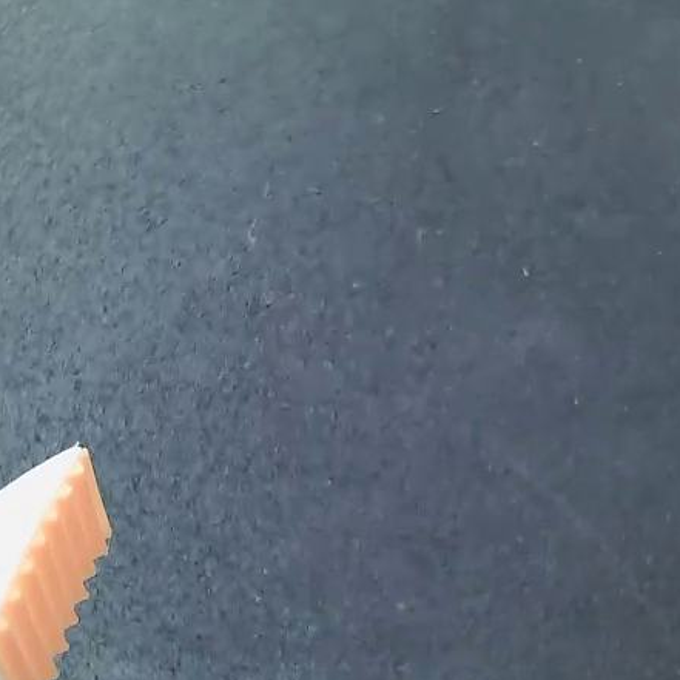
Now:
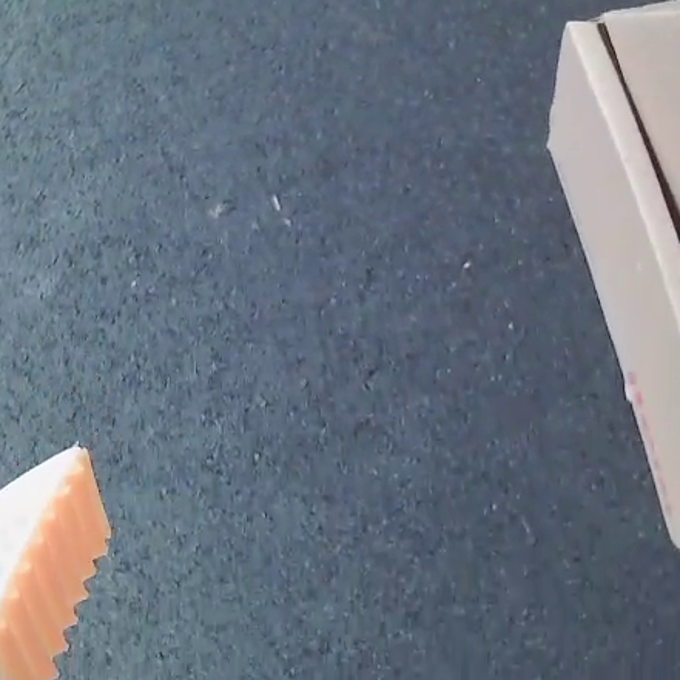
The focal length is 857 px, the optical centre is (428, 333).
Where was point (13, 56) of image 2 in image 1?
[212, 475]
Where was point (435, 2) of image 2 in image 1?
out of view
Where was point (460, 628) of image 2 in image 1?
out of view
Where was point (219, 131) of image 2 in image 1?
[461, 667]
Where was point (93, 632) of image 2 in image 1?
out of view
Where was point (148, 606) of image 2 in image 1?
out of view
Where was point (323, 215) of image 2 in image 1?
out of view
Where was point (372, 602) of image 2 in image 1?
out of view
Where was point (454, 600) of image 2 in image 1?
out of view
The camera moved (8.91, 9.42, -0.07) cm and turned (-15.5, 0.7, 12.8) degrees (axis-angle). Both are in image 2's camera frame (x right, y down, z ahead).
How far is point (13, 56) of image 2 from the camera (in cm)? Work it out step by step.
In image 1: (212, 475)
Lens distortion: too large to triangulate
Depth by eye ≈ 27.2 cm
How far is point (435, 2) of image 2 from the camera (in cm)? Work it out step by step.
In image 1: out of view, so can't triangulate
Depth by eye ≈ 26.0 cm
